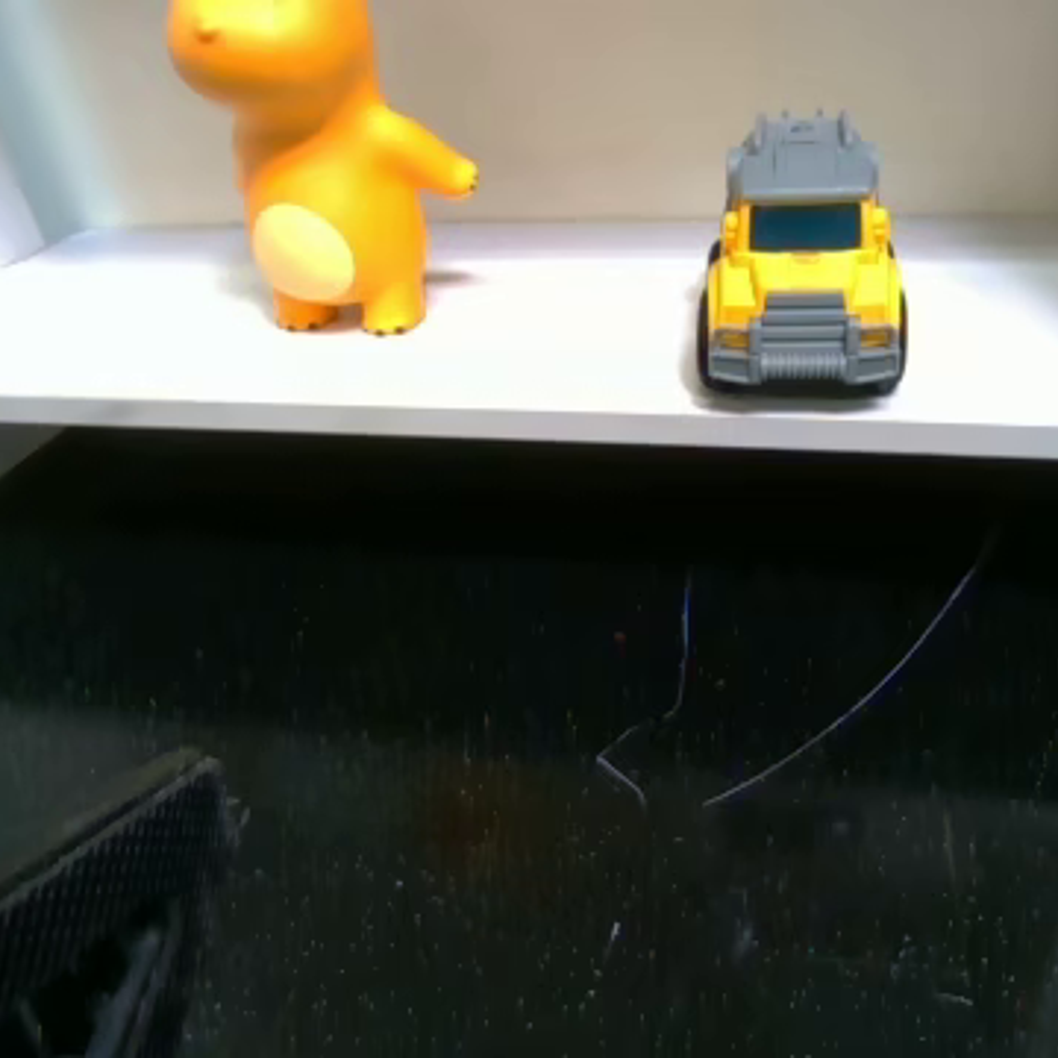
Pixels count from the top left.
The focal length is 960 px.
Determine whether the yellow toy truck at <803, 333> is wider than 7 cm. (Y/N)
N.

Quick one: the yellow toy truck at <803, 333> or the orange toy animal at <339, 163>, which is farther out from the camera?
the orange toy animal

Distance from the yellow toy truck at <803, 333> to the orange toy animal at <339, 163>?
Around 0.175 m.

